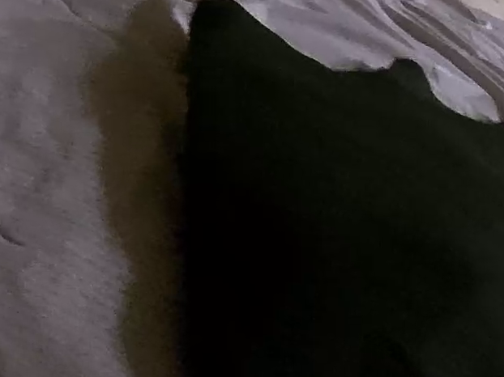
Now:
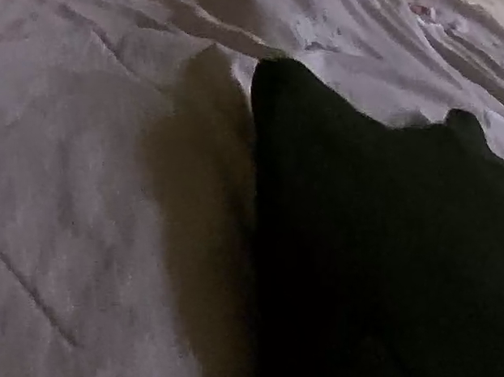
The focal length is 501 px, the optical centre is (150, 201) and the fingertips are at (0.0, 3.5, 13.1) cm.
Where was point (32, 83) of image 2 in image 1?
out of view
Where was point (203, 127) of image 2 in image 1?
[143, 64]
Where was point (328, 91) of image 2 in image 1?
[265, 31]
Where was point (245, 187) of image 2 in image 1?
[179, 114]
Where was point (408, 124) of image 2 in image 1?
[350, 69]
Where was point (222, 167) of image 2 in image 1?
[159, 99]
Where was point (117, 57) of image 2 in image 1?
[67, 6]
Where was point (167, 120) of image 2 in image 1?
[109, 57]
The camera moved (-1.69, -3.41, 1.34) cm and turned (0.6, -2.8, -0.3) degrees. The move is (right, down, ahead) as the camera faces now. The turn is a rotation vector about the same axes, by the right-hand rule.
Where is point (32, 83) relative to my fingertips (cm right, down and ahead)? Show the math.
Same point in image 1: out of view, so can't triangulate
Estimated depth ≈ 25.6 cm
Right of the camera ≈ -6.3 cm
Down from the camera ≈ -6.3 cm
Offset = (right, down, depth) − fingertips = (-6.3, -6.3, 25.6) − (0.0, 3.5, 13.1) = (-6.3, -9.8, 12.5) cm
Between the fingers? no
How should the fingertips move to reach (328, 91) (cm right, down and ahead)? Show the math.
Same point in image 1: (265, 31)
Lens distortion: too large to triangulate
Estimated depth ≈ 23.5 cm
Right of the camera ≈ 8.9 cm
Down from the camera ≈ -5.5 cm
Offset = (right, down, depth) − fingertips = (8.9, -5.5, 23.5) − (0.0, 3.5, 13.1) = (8.9, -9.0, 10.4) cm
Between the fingers? no
